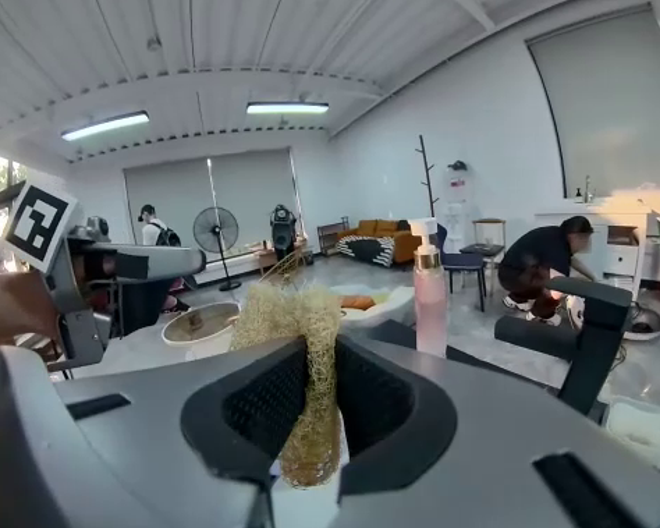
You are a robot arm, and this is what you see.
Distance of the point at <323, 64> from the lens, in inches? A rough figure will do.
77 inches
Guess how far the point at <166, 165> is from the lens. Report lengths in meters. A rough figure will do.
3.06 meters
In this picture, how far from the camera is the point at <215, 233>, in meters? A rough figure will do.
3.25 meters
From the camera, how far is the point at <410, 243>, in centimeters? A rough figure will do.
289 centimeters
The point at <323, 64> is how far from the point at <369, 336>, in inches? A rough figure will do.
120 inches
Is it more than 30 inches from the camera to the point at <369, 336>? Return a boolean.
false
